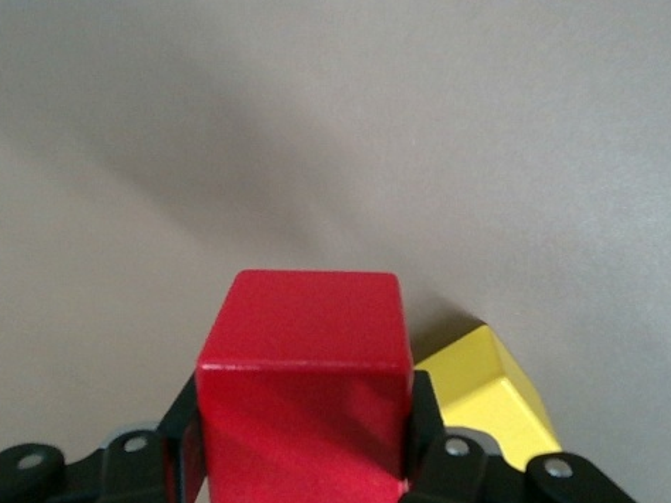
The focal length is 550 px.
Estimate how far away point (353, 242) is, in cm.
27.8
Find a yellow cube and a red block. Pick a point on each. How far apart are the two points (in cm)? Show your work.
Yellow cube: at (489, 393), depth: about 23.5 cm
Red block: at (299, 393), depth: about 12.3 cm
Difference across the image: about 8.1 cm
Depth difference = 23.5 - 12.3 = 11.2 cm
Distance = sqrt(difference across the image^2 + depth difference^2) = sqrt(8.1^2 + 11.2^2) = 13.8 cm
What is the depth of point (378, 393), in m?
0.123
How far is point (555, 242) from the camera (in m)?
0.267
